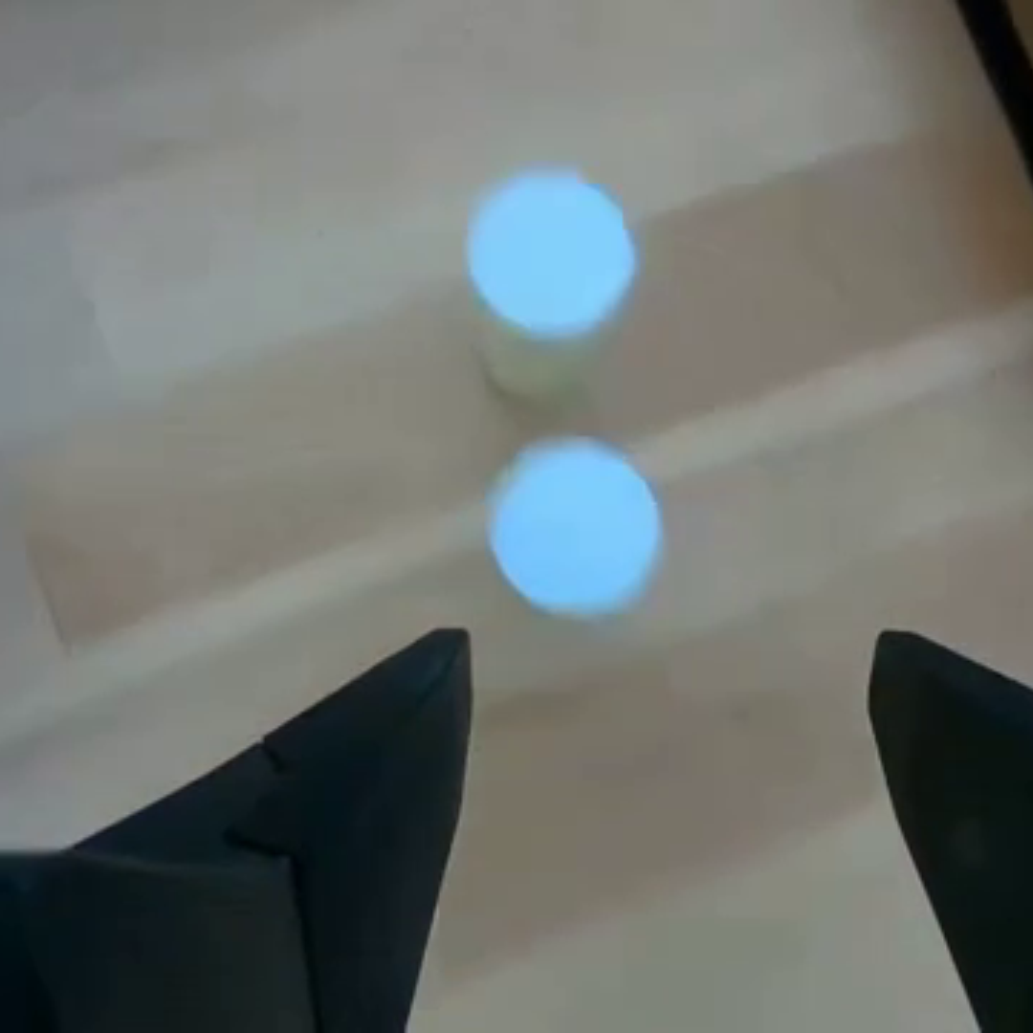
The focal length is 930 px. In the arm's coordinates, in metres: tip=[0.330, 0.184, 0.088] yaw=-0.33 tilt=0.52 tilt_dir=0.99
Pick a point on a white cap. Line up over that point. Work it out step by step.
White cap: pixel (572, 506)
Spot straight below the gripper: (576, 676)
Offset right in the picture ≈ -0.008 m
Offset up in the picture ≈ 0.027 m
Picture right, in the arm's axes = (cos(yaw), sin(yaw)) = (cos(-0.33), sin(-0.33)) = (0.946, -0.324)
Picture up, in the arm's axes = (-sin(yaw), cos(yaw)) = (0.324, 0.946)
Move = offset right × picture right + offset up × picture up = -0.008 × (0.946, -0.324) + 0.027 × (0.324, 0.946) = (0.001, 0.028) m
Goal = tip + move = (0.330, 0.184) + (0.001, 0.028) = (0.331, 0.212) m
Distance to move = √(0.001² + 0.028²) = 0.028 m
Lined up to begin with (within 0.02 m)? 0.028 ≥ 0.02, so no
